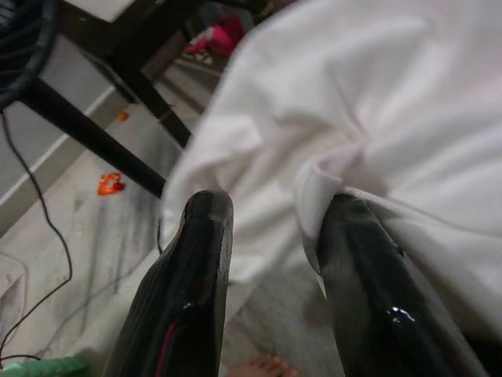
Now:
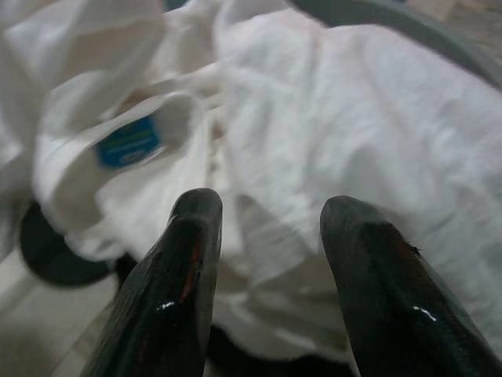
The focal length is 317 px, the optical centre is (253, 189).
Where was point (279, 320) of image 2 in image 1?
out of view
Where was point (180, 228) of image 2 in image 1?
on the gripper
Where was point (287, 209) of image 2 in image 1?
out of view
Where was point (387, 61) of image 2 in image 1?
out of view
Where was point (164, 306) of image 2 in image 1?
on the gripper
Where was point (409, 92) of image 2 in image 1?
out of view
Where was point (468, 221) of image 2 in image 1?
out of view
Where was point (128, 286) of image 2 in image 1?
on the gripper
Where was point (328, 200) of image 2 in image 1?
moved
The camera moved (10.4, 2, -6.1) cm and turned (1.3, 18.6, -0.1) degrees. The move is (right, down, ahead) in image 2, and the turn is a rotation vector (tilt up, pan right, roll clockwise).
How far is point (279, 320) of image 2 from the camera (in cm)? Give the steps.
Same point in image 1: out of view, so can't triangulate
Estimated depth ≈ 12.7 cm
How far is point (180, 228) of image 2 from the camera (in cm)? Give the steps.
Same point in image 1: it moves with the camera, so can't triangulate
Estimated depth ≈ 7.1 cm
